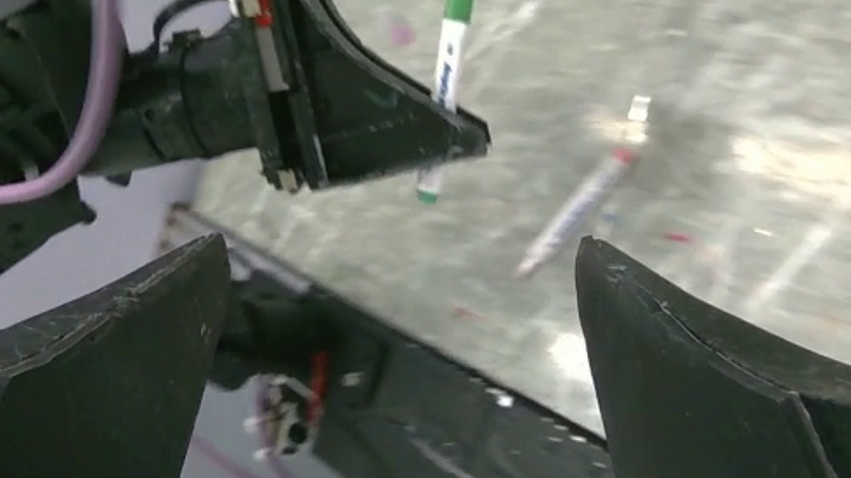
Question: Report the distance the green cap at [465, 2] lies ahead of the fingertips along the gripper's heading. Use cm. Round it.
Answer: roughly 18 centimeters

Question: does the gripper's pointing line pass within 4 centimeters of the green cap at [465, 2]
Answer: no

